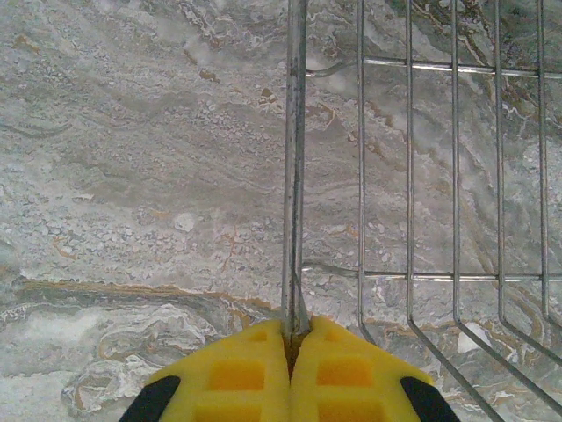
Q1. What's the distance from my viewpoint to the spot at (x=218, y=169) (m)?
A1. 0.190 metres

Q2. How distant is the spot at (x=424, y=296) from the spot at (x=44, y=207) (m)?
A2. 0.214 metres

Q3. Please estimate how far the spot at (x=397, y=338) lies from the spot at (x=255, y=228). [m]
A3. 0.103 metres

